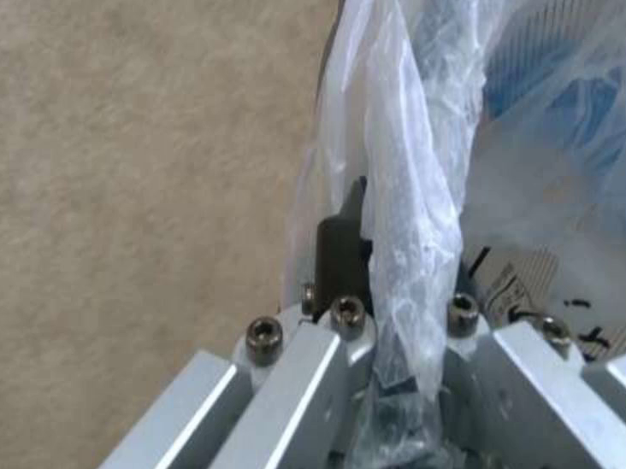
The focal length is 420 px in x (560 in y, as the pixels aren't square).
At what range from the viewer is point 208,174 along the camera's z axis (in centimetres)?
48.3

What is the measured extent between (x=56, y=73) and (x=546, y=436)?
22.24 inches

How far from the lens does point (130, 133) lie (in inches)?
18.98

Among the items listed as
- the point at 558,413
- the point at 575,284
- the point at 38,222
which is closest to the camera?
the point at 558,413

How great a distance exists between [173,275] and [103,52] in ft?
0.772

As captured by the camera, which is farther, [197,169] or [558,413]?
[197,169]

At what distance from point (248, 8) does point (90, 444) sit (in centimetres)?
43.1

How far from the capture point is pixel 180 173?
0.478 meters

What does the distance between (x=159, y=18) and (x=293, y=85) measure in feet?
0.607

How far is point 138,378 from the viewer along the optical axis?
0.409m

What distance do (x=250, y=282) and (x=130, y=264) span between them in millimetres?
124

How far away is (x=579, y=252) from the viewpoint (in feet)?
0.738

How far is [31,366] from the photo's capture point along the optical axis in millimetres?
400

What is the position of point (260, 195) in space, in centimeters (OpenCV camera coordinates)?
(-6.0, -3.5, 48.5)

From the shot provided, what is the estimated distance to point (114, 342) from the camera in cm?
41.6

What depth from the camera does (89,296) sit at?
42.5 centimetres

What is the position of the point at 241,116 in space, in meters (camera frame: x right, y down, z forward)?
(-0.087, -0.110, 0.512)

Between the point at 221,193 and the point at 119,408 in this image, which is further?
the point at 221,193

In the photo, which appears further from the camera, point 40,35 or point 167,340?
point 40,35

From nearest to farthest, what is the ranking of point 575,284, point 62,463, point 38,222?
point 575,284 → point 62,463 → point 38,222

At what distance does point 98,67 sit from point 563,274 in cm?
51.1

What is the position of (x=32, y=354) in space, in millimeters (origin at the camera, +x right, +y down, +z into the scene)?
(-262, 85, 403)

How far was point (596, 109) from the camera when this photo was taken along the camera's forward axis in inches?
7.27
